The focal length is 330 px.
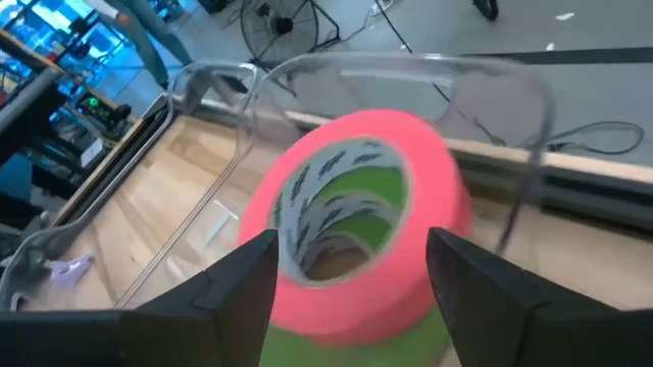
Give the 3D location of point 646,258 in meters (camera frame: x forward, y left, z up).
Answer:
(0.151, -0.148, -0.034)

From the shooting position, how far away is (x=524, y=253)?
0.177 m

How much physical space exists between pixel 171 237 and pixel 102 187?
0.896 feet

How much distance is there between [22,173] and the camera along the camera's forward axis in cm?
106.7

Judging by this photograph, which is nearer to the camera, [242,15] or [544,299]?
[544,299]

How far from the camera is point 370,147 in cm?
18.0

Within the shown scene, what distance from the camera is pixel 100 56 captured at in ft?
12.799

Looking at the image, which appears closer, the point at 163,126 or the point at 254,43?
the point at 163,126

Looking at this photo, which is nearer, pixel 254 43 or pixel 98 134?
pixel 254 43

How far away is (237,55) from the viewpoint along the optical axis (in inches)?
122.94

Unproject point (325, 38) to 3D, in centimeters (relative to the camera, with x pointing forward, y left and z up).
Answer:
(226.4, -1.5, 100.9)

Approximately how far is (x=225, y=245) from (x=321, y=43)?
2189 mm

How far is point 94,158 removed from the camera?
291.2 cm

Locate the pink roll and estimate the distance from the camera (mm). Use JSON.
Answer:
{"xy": [357, 228], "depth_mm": 207}

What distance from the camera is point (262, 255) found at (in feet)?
0.276

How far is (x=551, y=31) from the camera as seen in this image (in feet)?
4.460

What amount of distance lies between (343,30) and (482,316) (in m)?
2.498

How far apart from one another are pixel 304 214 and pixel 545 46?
156.7 centimetres
